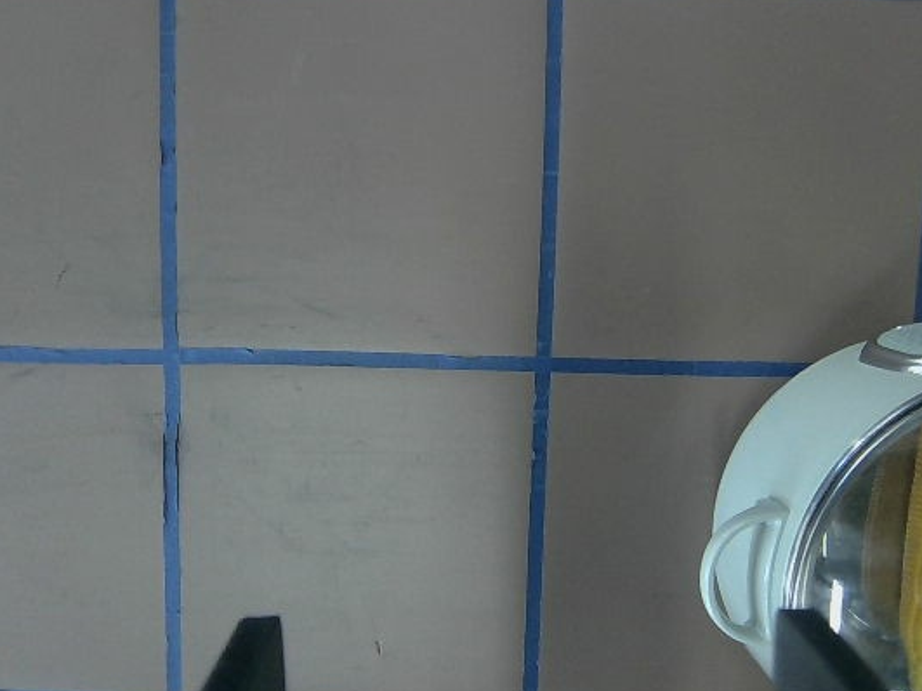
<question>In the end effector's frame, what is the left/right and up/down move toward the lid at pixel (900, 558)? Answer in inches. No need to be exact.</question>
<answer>10 inches to the right, 4 inches down.</answer>
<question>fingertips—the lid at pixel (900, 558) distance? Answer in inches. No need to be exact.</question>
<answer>Roughly 16 inches.</answer>
